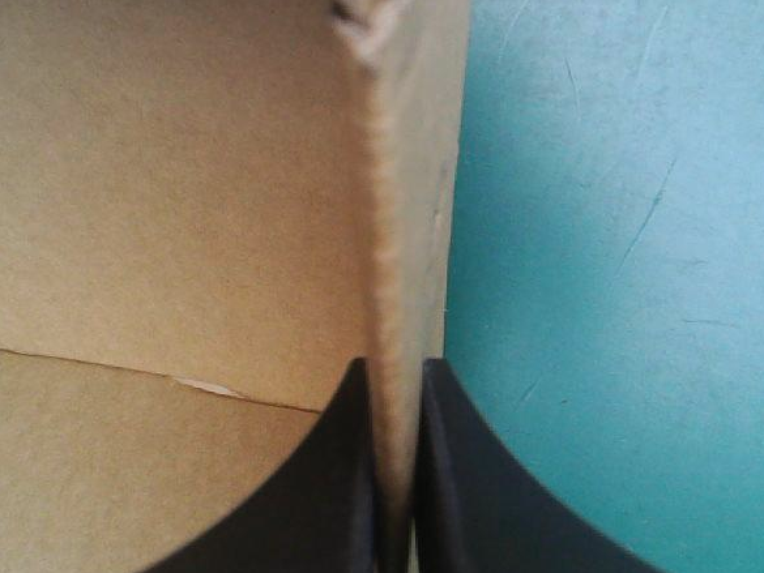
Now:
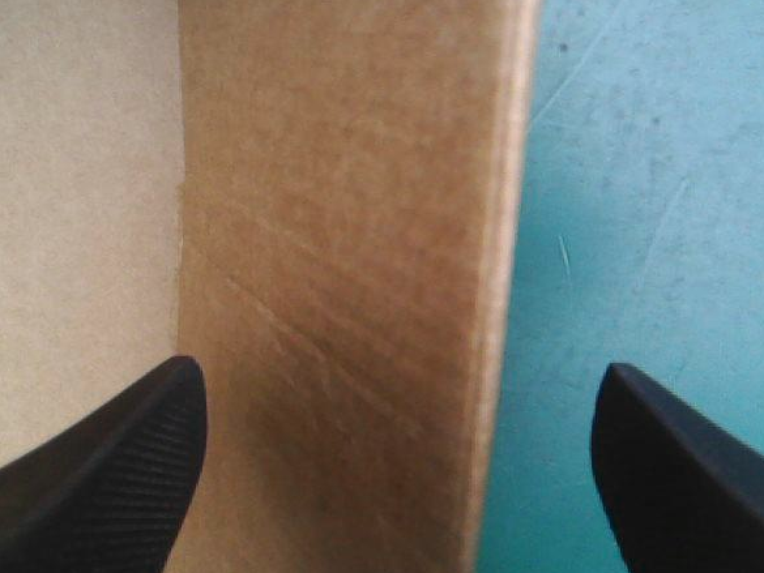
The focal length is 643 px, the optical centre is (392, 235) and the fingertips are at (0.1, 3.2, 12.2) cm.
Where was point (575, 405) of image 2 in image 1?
[585, 202]
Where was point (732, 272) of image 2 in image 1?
[707, 78]
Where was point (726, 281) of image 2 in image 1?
[704, 86]
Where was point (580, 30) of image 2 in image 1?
out of view
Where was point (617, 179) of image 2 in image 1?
[610, 10]
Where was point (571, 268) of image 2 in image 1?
[578, 86]
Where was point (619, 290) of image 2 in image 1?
[618, 101]
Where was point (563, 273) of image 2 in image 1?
[572, 91]
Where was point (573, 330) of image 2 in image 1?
[583, 138]
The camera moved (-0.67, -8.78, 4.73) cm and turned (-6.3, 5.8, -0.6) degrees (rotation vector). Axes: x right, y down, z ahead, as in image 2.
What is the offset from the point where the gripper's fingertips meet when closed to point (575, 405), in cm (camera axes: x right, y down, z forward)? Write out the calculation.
In image 1: (585, 202)
Lens distortion: small
Corrected for the turn = (585, 202) rotated by (6.3, -5.8, 0.6) degrees = (518, 134)
Shift in y = 134 - 405 = -271 px
Pixels from centre = 134 - 235 = -101 px
Depth = (focal length * move down - pixels from centre * move ahead) / shift = (643 * (-8.78) - (-101) * 4.73) / (-271) = (-5645.54 - (-477.73)) / (-271) = -5167.81 / (-271) = 19.1 cm
Right of the camera = (x - centre x) * depth / focal length = (575 - 392) * 19.1 / 643 = 5.4 cm
Down from the camera = (y - centre y) * depth / focal length = (405 - 235) * 19.1 / 643 = 5.0 cm
From the fingertips = (right, down, depth) - fingertips = (5.4, 5.0, 19.1) - (0.1, 3.2, 12.2) = (5.3, 1.8, 6.9) cm
If I closed now, would that point be between the fingertips? no
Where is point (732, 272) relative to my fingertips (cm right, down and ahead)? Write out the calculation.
In image 1: (707, 78)
Lens distortion: small
Corrected for the turn = (707, 78) rotated by (6.3, -5.8, 0.6) degrees = (640, 12)
Shift in y = 12 - 272 = -260 px
Pixels from centre = 12 - 235 = -223 px
Depth = (focal length * move down - pixels from centre * move ahead) / shift = (643 * (-8.78) - (-223) * 4.73) / (-260) = (-5645.54 - (-1054.79)) / (-260) = -4590.75 / (-260) = 17.7 cm
Right of the camera ≈ 9.2 cm
Down from the camera ≈ 1.0 cm
From the fingertips = (right, down, depth) - fingertips = (9.2, 1.0, 17.7) - (0.1, 3.2, 12.2) = (9.1, -2.2, 5.5) cm
If I closed now, would that point be between the fingertips? no
